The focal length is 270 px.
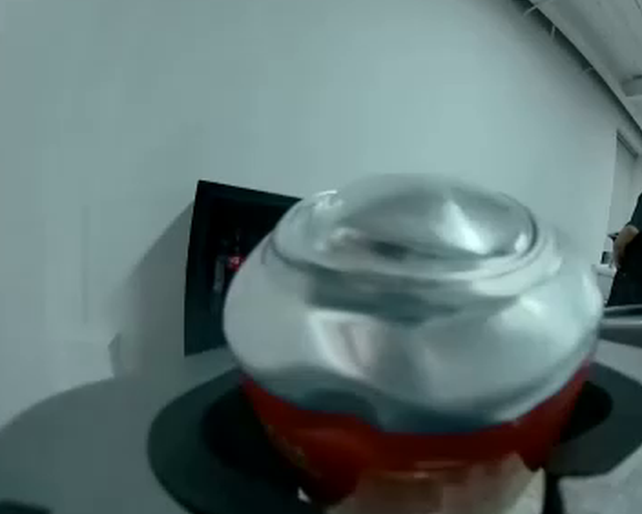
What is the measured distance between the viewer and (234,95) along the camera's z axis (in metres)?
1.005

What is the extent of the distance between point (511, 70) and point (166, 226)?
2157 millimetres

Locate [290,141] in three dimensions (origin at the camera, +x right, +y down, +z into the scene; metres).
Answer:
(-0.142, -0.470, 1.110)

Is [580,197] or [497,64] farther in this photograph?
[580,197]

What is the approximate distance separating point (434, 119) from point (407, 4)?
670 mm

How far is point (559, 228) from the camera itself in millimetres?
1698

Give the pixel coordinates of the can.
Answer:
(420, 332)

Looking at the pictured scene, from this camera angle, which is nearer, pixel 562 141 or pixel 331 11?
pixel 331 11

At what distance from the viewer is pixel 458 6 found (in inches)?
42.61

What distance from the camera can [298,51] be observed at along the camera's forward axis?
101.2 centimetres

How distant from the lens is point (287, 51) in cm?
100.2

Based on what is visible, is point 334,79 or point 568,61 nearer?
point 334,79

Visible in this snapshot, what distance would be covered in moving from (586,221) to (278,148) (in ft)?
9.276

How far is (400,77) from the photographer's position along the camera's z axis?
1.138 m

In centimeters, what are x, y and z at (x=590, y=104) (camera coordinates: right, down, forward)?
(253.1, -144.1, 153.6)

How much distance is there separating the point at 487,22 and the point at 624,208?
140.91 inches

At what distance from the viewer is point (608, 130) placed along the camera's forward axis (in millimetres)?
1689

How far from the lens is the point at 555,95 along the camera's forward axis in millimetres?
1404
